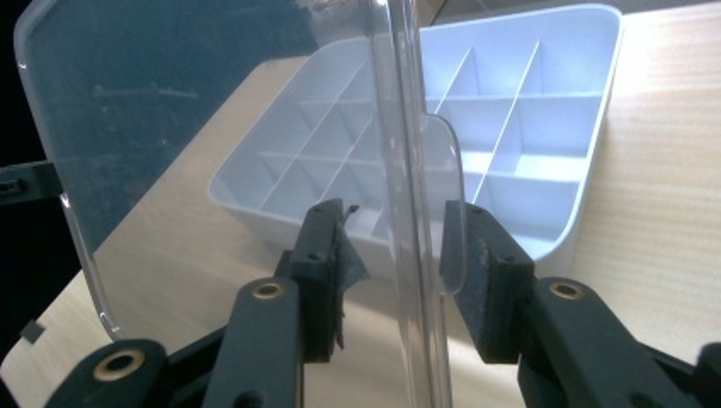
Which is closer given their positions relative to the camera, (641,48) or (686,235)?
(686,235)

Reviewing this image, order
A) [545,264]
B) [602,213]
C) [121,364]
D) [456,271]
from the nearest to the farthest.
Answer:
[121,364] → [456,271] → [545,264] → [602,213]

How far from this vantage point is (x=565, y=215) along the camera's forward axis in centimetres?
23.5

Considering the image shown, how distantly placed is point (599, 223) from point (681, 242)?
0.044m

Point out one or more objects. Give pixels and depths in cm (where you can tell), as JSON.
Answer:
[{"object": "tray", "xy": [526, 128], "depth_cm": 29.0}, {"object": "lid", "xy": [211, 102]}]

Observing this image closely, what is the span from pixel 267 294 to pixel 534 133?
28.0 cm

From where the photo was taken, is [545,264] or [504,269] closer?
[504,269]

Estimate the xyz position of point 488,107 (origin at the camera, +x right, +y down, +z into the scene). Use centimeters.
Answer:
(10.4, -7.8, 29.6)

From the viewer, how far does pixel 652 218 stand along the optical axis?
0.244m

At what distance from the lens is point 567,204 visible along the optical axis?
228 millimetres

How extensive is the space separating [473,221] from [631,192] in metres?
0.236

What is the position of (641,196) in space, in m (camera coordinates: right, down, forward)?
(0.197, -0.006, 0.254)

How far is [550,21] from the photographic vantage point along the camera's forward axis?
0.926 feet

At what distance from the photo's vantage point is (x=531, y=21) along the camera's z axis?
290 millimetres

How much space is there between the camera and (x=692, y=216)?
23.3 centimetres

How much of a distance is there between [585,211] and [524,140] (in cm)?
7.3

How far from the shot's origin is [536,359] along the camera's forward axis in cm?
6.7

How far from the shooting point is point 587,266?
9.57 inches
